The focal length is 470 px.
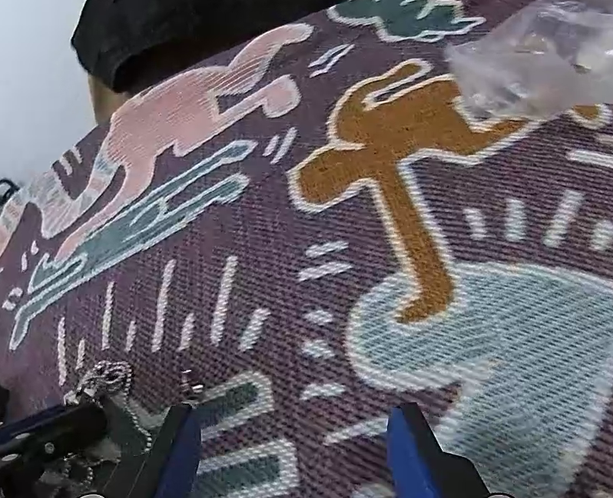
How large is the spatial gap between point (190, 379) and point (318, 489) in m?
0.086

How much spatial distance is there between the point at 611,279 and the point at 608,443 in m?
0.062

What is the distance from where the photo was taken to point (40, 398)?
25.1cm

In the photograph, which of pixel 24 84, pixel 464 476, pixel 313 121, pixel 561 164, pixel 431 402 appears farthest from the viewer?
pixel 24 84

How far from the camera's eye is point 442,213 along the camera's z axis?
0.205m

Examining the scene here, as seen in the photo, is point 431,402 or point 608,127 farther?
point 608,127

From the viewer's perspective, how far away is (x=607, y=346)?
0.445 feet

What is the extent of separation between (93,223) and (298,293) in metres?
0.229

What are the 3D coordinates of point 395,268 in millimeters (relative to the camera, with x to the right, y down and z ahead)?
(38, 8, 198)

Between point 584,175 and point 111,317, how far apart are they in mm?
266

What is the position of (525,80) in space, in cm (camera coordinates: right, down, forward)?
(9.3, -7.4, 17.9)

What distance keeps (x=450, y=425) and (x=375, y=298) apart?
0.210 ft

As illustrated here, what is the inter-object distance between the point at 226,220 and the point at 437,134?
0.128 m

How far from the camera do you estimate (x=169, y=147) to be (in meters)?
0.377

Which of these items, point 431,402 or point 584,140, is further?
point 584,140

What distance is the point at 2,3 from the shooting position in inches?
48.96

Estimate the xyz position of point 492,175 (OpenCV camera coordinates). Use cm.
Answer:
(8.7, -3.5, 20.8)

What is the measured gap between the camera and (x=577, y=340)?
142 mm

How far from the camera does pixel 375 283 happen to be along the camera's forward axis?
0.648 feet

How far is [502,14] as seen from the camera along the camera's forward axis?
0.296m

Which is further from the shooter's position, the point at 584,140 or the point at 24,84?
the point at 24,84

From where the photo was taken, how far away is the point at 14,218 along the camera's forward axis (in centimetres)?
44.6

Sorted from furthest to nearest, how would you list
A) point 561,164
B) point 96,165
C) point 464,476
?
1. point 96,165
2. point 561,164
3. point 464,476
